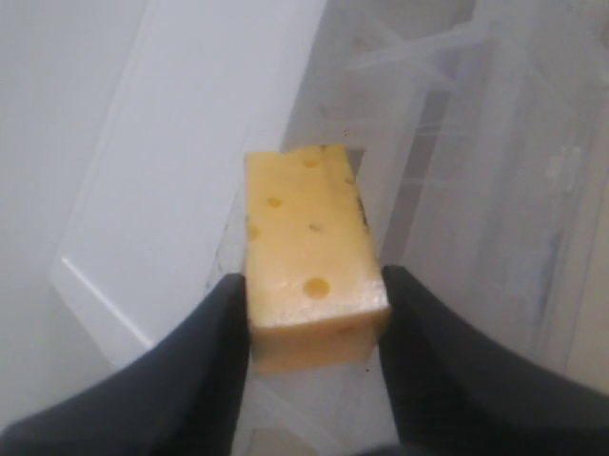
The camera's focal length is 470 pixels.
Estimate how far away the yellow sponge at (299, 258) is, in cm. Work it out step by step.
Physical span ≈ 3.1 cm
Edge pixels: (244, 265), (373, 249)
Span in pixels = √((373 - 244)² + (265 - 249)²) = 130 px
Distance from the camera = focal length × physical span / span in pixels = 470 × 3.1 / 130 = 11.2 cm
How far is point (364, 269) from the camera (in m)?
0.108
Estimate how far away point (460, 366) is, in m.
0.075
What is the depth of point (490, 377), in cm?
7.1
